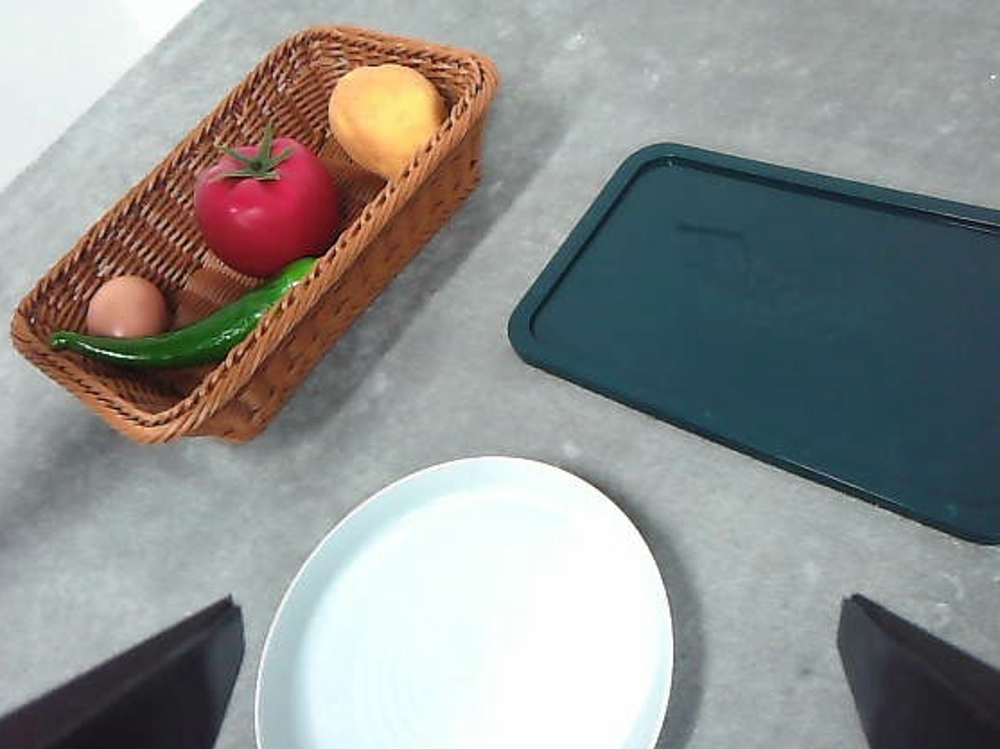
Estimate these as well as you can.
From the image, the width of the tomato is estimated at 3 inches.
